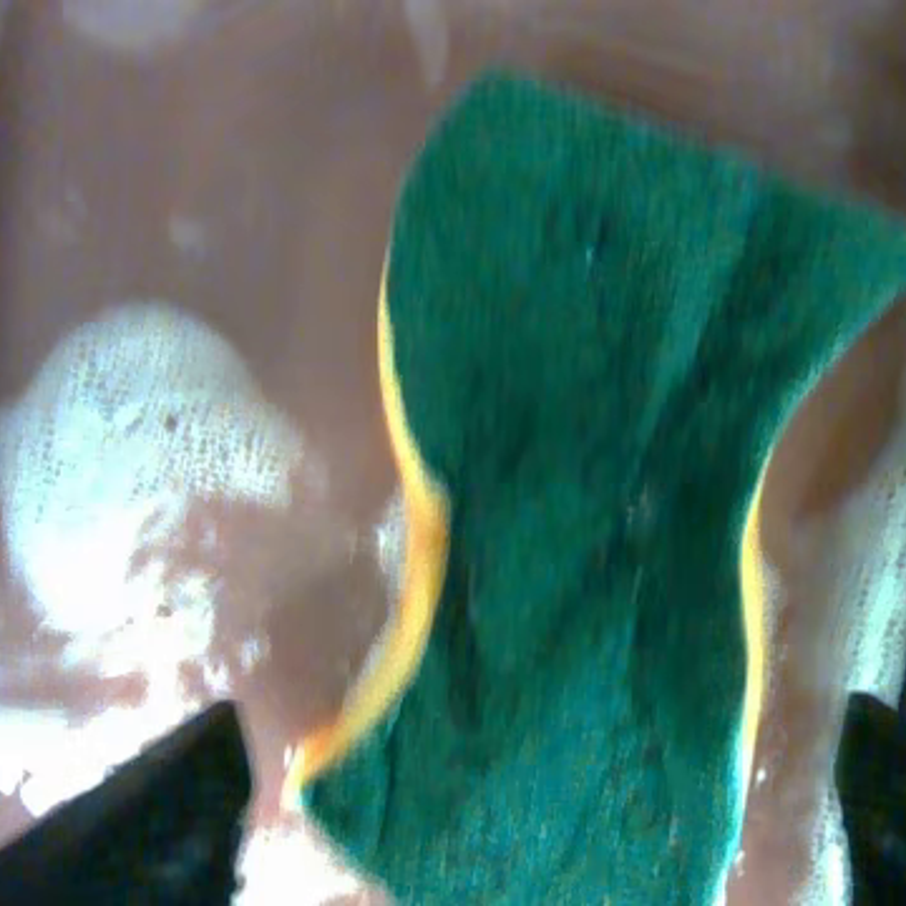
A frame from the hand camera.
Along the approach direction, how far is the sponge at (x=597, y=479) past the fingertips?
=> approximately 3.2 cm
Relative to the gripper, how far over to the left or right is the sponge at (x=597, y=479)?
=> right: 0.8 cm
Self-check: in my camera frame, up or down to aim at the sponge at (x=597, y=479)?
=> up
